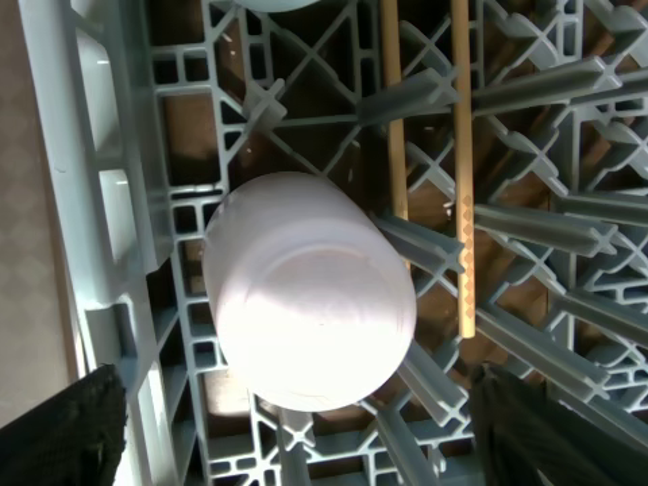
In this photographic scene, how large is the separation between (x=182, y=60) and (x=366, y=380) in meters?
0.151

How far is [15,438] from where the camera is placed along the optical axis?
5.9 centimetres

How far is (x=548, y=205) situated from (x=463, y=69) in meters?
0.097

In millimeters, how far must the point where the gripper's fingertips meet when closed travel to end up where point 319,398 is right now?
33

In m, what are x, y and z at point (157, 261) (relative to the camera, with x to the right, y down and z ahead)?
(-0.063, 0.007, 0.160)

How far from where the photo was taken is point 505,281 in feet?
0.764

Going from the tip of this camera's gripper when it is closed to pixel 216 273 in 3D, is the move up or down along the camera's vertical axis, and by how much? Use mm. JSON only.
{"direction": "up", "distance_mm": 25}

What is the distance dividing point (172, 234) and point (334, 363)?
107mm

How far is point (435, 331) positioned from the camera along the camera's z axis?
0.814 feet

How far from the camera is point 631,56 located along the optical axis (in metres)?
0.221

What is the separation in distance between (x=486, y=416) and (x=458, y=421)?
17.0 cm

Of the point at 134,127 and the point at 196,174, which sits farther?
the point at 196,174

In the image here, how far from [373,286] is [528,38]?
0.160m

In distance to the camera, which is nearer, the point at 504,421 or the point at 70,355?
the point at 504,421

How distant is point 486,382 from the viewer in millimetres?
90

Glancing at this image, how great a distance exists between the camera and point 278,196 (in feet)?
0.481

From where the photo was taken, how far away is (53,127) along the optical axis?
0.348 ft

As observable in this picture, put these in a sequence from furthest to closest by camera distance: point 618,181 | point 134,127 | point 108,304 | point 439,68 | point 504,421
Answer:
point 618,181, point 439,68, point 134,127, point 108,304, point 504,421

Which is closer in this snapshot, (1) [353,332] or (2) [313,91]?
(1) [353,332]

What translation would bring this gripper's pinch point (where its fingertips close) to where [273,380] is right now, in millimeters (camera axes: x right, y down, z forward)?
(-6, 3, 26)

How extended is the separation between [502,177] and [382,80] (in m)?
0.079

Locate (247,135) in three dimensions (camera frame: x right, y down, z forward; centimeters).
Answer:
(-3.4, -4.8, 19.2)

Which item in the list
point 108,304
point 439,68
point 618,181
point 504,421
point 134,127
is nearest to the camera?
point 504,421

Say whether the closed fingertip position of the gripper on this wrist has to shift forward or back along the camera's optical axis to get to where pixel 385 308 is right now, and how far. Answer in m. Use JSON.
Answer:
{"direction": "forward", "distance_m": 0.028}

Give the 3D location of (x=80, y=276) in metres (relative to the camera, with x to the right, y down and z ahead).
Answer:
(-0.066, 0.009, 0.114)

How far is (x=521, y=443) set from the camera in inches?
3.05

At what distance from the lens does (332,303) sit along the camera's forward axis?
0.119 metres
